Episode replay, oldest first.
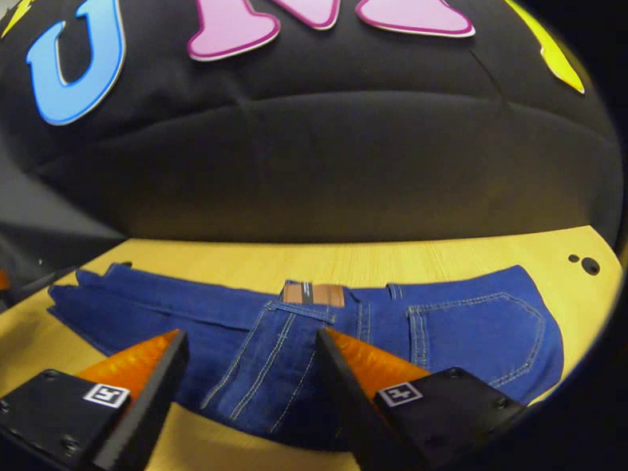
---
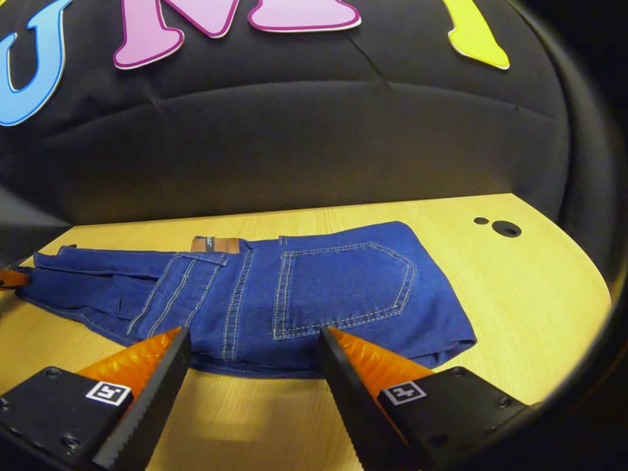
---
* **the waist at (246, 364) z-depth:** 18.4 centimetres
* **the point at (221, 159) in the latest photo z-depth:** 39.3 centimetres
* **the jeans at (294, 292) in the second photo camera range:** 24.3 centimetres
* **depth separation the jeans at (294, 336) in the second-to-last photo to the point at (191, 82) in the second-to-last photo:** 4.5 centimetres
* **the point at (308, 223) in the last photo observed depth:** 42.9 centimetres
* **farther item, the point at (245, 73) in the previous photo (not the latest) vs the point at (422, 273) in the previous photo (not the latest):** the point at (422, 273) in the previous photo (not the latest)
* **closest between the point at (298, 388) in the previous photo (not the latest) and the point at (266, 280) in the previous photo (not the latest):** the point at (298, 388) in the previous photo (not the latest)
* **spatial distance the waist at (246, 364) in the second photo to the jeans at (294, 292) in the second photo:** 9.0 centimetres
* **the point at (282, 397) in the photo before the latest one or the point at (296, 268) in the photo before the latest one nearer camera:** the point at (282, 397) in the photo before the latest one
